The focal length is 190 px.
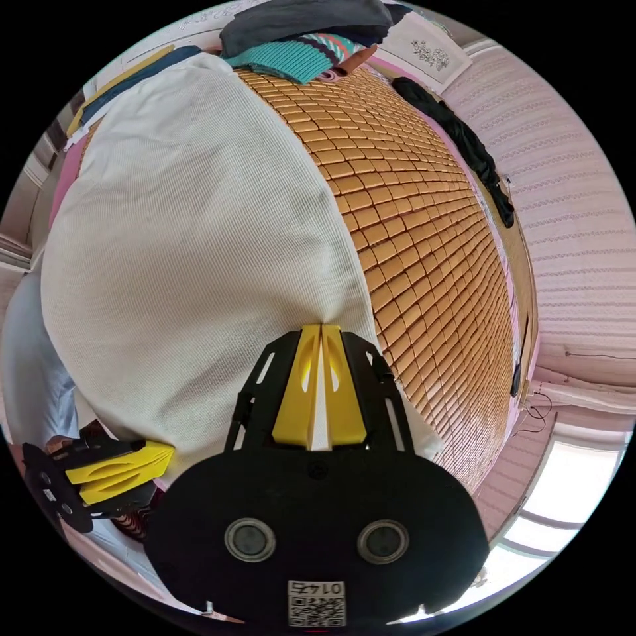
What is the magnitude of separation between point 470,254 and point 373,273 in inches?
12.43

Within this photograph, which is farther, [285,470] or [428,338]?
[428,338]

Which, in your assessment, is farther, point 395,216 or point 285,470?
point 395,216

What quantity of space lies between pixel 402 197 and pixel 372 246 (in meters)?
0.126

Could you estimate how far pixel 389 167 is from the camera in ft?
0.767

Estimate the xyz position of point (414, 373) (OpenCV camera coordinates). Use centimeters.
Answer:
(14.9, 7.6, 26.4)

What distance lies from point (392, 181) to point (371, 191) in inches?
2.34

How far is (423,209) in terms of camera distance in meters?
0.264

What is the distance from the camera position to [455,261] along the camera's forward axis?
11.87 inches

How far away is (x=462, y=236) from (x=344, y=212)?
1.046ft

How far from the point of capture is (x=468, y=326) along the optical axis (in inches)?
12.80

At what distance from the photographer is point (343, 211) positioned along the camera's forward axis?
0.205 m

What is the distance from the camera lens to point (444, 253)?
0.286 meters

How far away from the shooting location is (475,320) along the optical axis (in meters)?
0.338

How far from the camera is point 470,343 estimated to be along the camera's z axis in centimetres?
33.3

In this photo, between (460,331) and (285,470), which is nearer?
(285,470)

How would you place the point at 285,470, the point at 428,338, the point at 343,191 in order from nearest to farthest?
the point at 285,470
the point at 343,191
the point at 428,338

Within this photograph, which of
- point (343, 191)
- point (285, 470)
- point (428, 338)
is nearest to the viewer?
point (285, 470)

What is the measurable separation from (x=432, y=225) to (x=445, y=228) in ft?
0.169

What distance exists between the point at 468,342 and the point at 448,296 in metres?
0.131

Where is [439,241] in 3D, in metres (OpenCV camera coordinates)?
(0.222, -0.153, 0.280)

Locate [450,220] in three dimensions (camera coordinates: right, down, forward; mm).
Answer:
(279, -222, 300)

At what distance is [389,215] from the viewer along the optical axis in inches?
9.24
